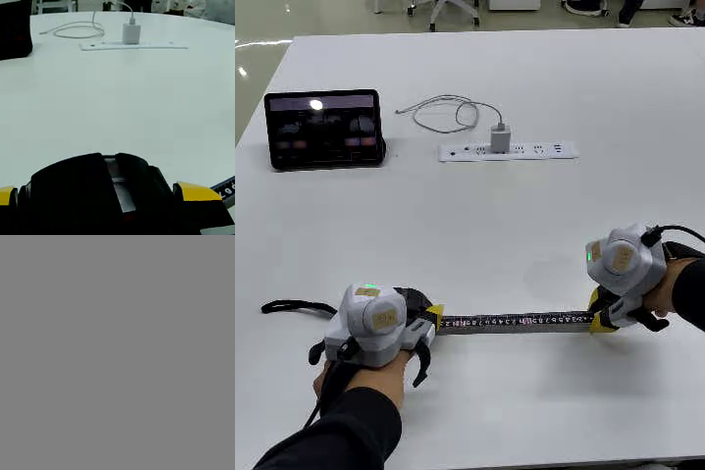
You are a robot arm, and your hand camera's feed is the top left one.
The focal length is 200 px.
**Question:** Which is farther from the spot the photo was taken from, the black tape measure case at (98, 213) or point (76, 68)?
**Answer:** Point (76, 68)

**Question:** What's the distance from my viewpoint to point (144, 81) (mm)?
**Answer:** 325 mm

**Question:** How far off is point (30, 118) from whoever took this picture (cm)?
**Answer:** 22.9 cm

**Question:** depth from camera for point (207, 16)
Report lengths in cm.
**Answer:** 123.6 cm

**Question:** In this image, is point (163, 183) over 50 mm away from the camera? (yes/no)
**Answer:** Yes

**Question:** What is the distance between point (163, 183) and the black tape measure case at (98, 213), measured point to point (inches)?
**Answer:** 1.5 in

